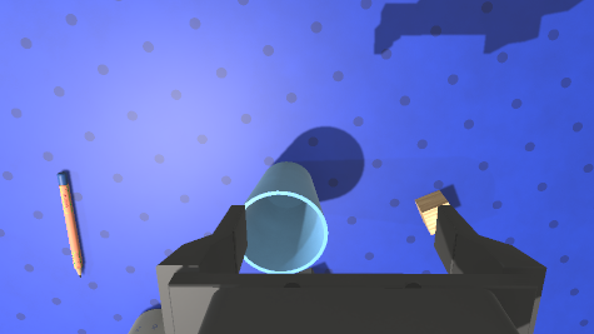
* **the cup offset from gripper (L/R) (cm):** left by 4.1
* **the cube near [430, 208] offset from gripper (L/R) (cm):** right by 9.7
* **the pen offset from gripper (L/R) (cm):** left by 25.3
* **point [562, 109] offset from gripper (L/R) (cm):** right by 22.0
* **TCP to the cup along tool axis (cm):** 17.1
